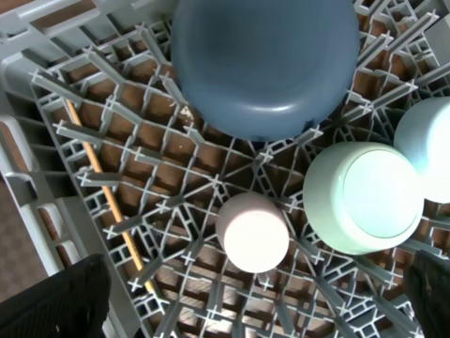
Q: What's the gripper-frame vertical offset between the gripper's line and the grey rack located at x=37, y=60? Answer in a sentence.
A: Jog 4.0 centimeters up.
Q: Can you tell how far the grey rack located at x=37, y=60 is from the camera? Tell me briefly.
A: About 33.5 centimeters from the camera.
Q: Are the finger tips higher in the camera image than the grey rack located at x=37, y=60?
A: No.
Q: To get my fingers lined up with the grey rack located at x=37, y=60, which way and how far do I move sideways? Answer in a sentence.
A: It's 24.1 centimeters left.
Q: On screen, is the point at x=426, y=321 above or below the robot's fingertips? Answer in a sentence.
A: In the image, the point at x=426, y=321 is below the robot's fingertips.
